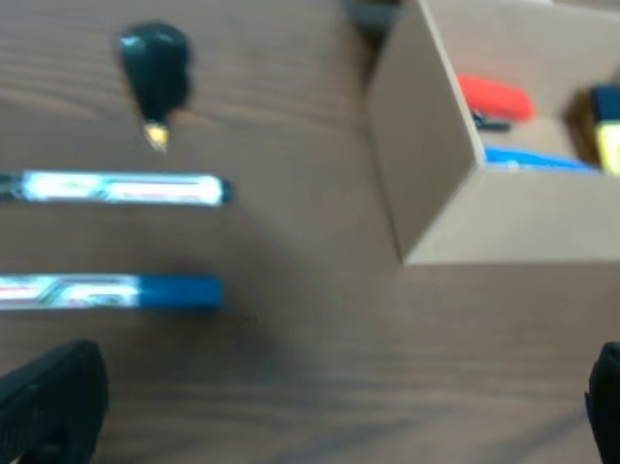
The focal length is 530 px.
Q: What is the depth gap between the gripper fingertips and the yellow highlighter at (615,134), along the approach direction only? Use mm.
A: Still 277 mm.
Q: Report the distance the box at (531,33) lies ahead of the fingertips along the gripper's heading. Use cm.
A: 28.9 cm more.
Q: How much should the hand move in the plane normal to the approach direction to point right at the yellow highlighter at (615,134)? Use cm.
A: To center the yellow highlighter at (615,134) on the tool axis, the gripper moves 19.2 cm right and 5.8 cm down.
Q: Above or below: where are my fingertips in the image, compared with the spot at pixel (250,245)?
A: In the image, the fingertips are below the spot at pixel (250,245).
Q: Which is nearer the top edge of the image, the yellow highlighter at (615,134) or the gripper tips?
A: The yellow highlighter at (615,134) is closer to the top edge than the gripper tips.
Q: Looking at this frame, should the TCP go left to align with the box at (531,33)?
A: Nope
